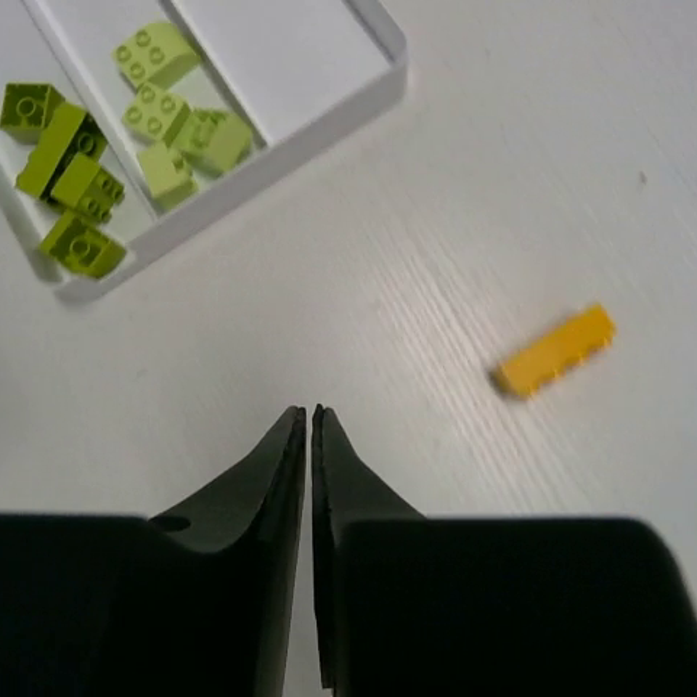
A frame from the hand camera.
If the lime brick seen at (74, 243) started tipping sideways toward the lego seen at (587, 333), which side of the lime brick seen at (74, 243), right or left as the camera sees it, would need a brace?
right
A hand reaching in from which edge of the photo is more likely to knock the lego seen at (587, 333), left or right?
right
A hand reaching in from which edge of the photo is more likely to knock the lime brick seen at (74, 243), right or left?
left
